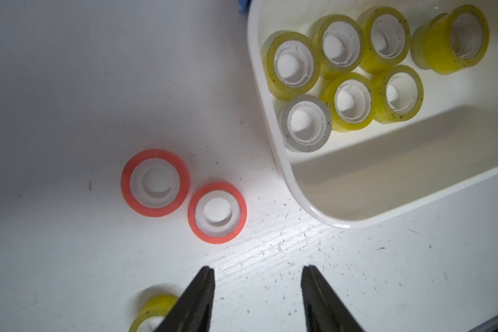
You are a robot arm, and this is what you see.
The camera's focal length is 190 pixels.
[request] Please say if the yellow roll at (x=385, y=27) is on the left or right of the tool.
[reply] right
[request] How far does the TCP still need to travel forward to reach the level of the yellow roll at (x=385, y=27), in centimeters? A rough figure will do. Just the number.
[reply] 15
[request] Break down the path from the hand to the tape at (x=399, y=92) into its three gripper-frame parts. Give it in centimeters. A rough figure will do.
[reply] right 14, up 6, forward 14
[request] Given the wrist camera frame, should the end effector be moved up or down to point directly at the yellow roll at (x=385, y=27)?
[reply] up
